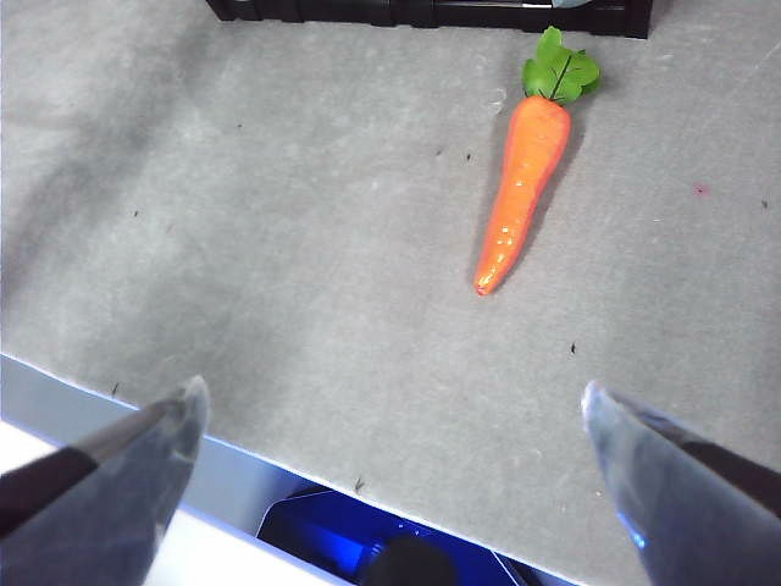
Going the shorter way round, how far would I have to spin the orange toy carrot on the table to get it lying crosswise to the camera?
About 59°.
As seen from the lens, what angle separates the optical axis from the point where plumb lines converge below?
About 26°.
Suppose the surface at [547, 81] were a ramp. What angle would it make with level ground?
About 52°.
